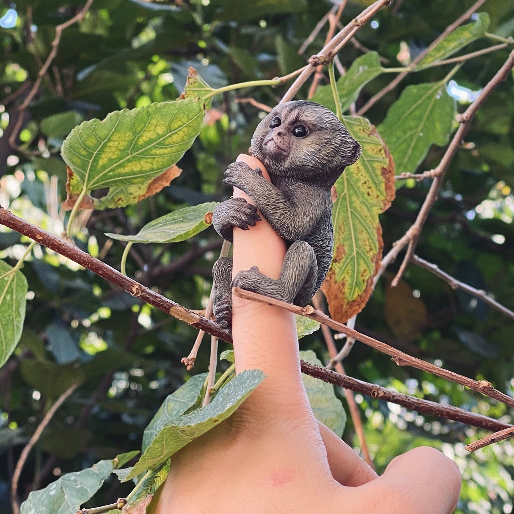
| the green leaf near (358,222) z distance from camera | 0.331 m |
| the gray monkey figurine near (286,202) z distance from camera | 0.251 m |
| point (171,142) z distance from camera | 0.288 m |
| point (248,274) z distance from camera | 0.240 m |
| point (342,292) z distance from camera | 0.323 m |
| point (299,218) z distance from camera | 0.250 m |
